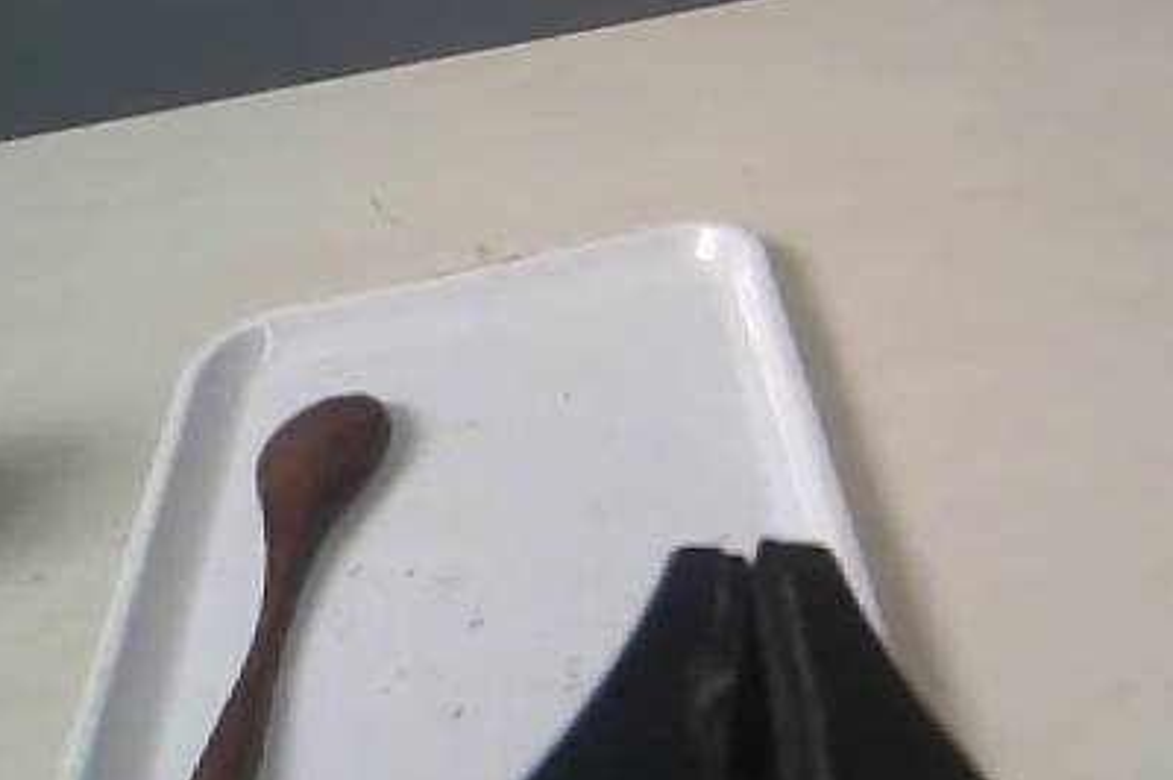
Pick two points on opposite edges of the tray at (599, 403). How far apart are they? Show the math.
True span ≈ 22.4 cm
Opposite edges: (59, 776), (786, 330)
Span in pixels = √((786 − 59)² + (776 − 330)²) = 853 px
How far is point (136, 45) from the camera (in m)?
0.882
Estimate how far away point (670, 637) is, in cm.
9.8
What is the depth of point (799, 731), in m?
0.086
